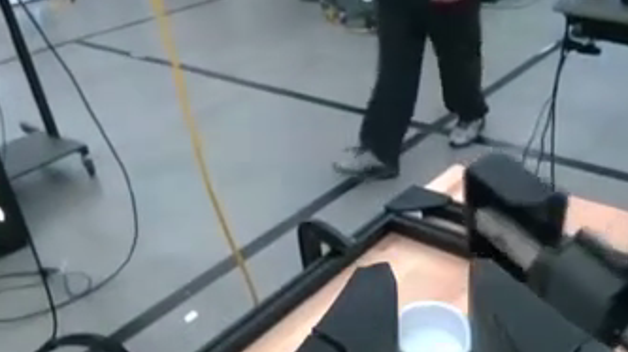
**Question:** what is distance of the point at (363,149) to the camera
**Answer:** 267.3 cm

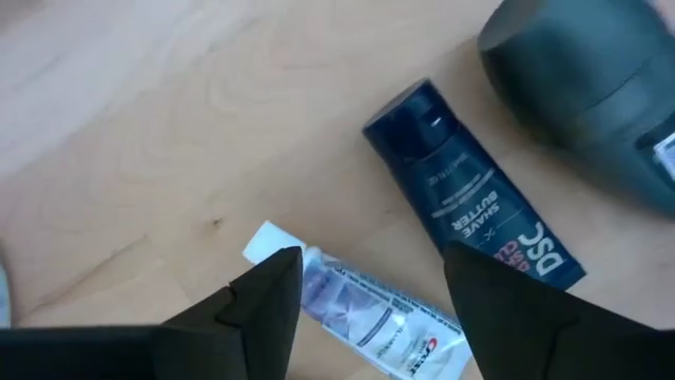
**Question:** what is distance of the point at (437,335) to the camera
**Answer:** 12.4 cm

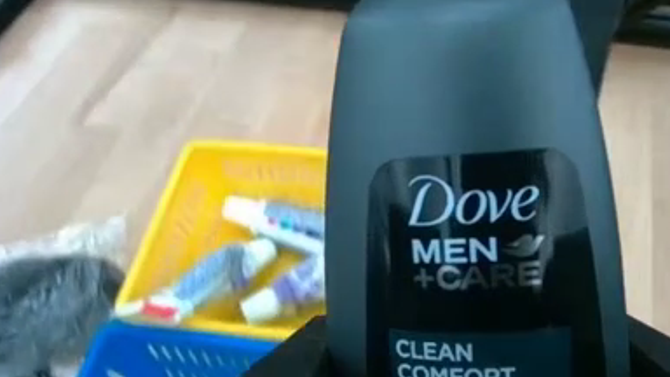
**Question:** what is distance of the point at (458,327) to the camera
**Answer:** 6.5 cm

